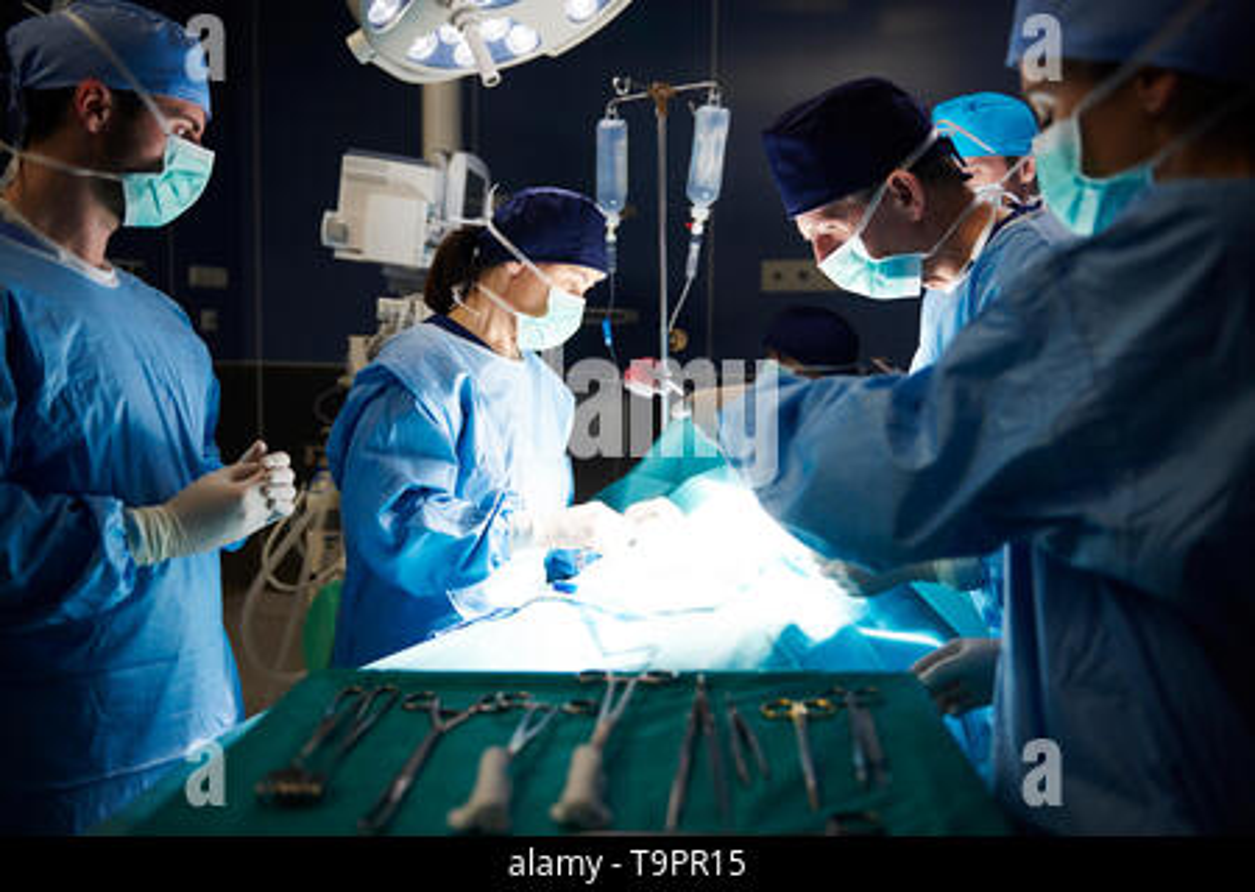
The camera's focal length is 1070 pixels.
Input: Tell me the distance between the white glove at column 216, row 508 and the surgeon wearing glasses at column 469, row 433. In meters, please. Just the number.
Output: 0.45
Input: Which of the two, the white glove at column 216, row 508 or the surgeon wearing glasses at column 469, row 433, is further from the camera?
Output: surgeon wearing glasses
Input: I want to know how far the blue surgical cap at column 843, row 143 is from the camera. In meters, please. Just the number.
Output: 1.44
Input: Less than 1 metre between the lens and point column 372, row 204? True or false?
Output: false
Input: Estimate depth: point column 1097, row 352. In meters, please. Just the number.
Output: 0.87
